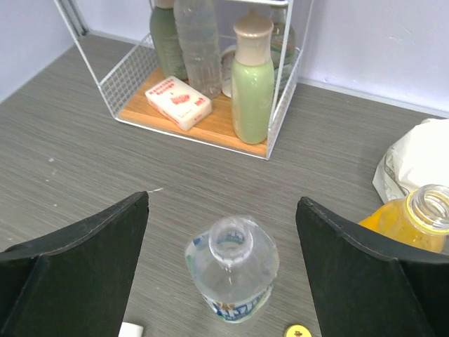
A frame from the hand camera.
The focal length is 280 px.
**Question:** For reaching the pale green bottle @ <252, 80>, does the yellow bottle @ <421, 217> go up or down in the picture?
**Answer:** up

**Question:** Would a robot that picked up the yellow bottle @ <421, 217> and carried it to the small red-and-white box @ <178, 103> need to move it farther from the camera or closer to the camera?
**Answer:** farther

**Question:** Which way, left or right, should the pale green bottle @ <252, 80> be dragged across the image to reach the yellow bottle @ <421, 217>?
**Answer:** right

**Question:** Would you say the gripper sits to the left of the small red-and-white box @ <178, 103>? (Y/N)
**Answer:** N

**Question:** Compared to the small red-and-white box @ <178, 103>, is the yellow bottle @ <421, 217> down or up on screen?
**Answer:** down

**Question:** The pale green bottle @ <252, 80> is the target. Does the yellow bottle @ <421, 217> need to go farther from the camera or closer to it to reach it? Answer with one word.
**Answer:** farther

